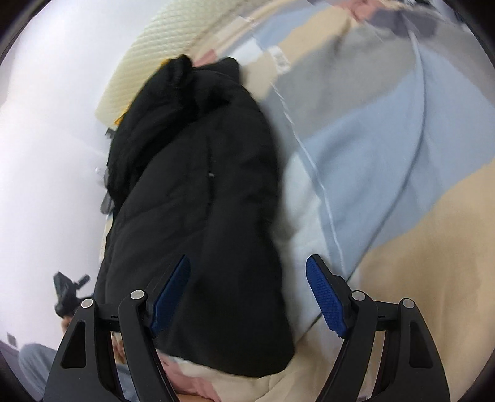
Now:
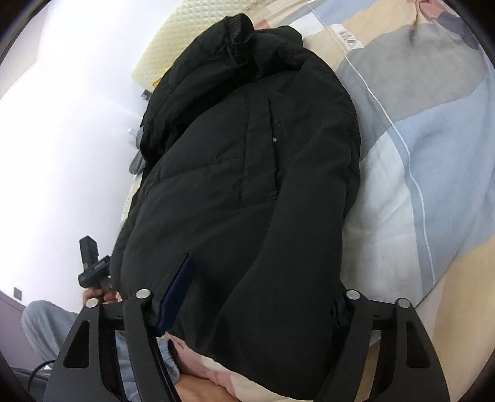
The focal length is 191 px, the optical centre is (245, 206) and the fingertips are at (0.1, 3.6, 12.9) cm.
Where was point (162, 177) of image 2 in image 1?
[127, 217]
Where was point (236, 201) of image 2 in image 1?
[181, 231]
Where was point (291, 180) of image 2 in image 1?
[217, 210]
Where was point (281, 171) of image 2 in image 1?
[214, 202]
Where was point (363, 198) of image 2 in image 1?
[279, 214]
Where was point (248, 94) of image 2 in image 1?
[192, 133]
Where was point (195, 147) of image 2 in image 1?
[150, 189]
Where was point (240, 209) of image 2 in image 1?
[185, 237]
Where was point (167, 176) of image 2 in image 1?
[131, 216]
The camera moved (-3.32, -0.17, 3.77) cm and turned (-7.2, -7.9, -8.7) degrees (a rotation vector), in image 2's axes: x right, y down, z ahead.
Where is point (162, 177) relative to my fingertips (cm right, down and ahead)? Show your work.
In image 1: (127, 217)
Lens distortion: too large to triangulate
Estimated depth ≈ 26.1 cm
Right of the camera ≈ -12.4 cm
Down from the camera ≈ -4.3 cm
Offset = (right, down, depth) - fingertips = (-12.4, -4.3, 26.1) - (0.1, 3.6, 12.9) = (-12.5, -7.9, 13.2) cm
Between the fingers? no
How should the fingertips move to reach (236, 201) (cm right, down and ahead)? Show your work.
In image 1: (181, 231)
Lens distortion: too large to triangulate
Estimated depth ≈ 15.4 cm
Right of the camera = (x - centre x) · depth / focal length = (236 - 245) · 15.4 / 191 = -0.7 cm
Down from the camera = (y - centre y) · depth / focal length = (201 - 206) · 15.4 / 191 = -0.4 cm
Offset = (right, down, depth) - fingertips = (-0.7, -0.4, 15.4) - (0.1, 3.6, 12.9) = (-0.8, -4.0, 2.5) cm
Between the fingers? no
